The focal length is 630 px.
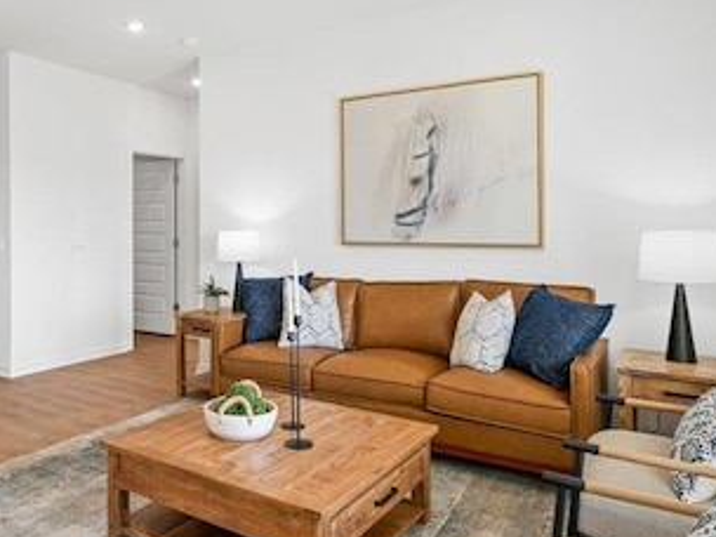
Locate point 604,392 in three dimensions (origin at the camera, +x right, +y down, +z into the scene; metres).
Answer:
(1.28, 0.67, 3.87)

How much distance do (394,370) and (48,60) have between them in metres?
3.87

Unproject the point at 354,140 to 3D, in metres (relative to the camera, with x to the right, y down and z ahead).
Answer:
(-0.06, -0.93, 4.63)

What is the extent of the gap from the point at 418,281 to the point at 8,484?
9.22 ft

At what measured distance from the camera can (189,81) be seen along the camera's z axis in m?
5.99

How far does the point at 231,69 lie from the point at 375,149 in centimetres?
146

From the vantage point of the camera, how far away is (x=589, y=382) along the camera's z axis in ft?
10.7

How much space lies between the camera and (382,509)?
8.16 ft

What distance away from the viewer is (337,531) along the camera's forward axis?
212 centimetres

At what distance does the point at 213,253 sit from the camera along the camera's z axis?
5.25 metres

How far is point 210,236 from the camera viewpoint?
5.26 meters

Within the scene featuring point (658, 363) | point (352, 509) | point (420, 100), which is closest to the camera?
point (352, 509)

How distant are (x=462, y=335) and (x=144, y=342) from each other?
395cm

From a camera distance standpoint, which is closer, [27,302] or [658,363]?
[658,363]

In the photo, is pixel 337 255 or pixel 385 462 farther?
pixel 337 255

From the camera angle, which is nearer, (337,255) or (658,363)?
(658,363)

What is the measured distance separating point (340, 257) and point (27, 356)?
9.02 feet

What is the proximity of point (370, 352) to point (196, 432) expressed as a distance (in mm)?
1708

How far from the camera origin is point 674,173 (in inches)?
155

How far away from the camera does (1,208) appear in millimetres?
4768

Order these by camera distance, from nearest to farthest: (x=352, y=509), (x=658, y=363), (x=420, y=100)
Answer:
(x=352, y=509) → (x=658, y=363) → (x=420, y=100)

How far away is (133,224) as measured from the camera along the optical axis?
6.50 metres

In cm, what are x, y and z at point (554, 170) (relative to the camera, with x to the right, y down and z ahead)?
(113, -60, 416)
